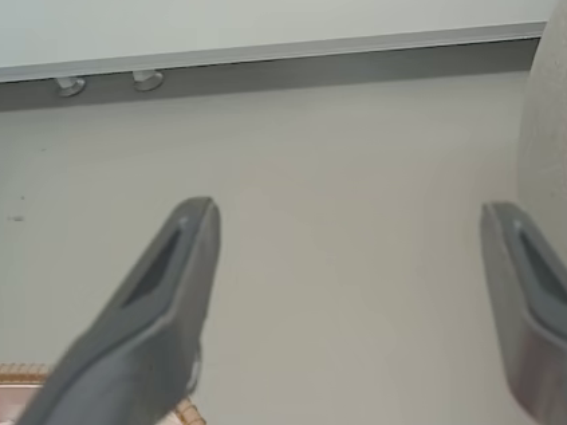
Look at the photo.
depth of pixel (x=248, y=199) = 68.1 cm
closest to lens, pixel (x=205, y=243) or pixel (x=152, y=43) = pixel (x=205, y=243)
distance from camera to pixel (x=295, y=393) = 53.8 cm
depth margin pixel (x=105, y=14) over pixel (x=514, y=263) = 61.2 cm
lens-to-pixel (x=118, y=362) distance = 8.1 cm
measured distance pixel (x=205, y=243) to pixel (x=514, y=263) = 4.6 cm
